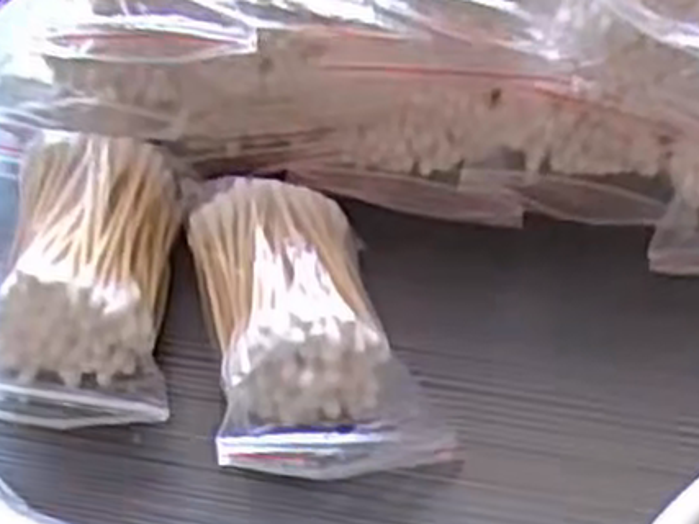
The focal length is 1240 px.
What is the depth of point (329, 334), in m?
0.356
